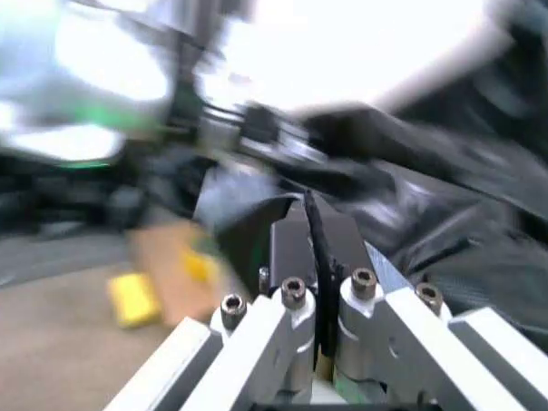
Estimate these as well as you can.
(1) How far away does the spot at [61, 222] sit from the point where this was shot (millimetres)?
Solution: about 796 mm
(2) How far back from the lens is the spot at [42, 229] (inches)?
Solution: about 30.7 in
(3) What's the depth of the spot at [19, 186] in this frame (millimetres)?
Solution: about 758 mm
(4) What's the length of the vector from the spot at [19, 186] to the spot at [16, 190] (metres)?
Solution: about 0.009 m
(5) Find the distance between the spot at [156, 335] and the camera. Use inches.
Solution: about 25.5 in
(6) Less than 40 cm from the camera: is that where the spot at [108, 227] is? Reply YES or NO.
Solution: NO
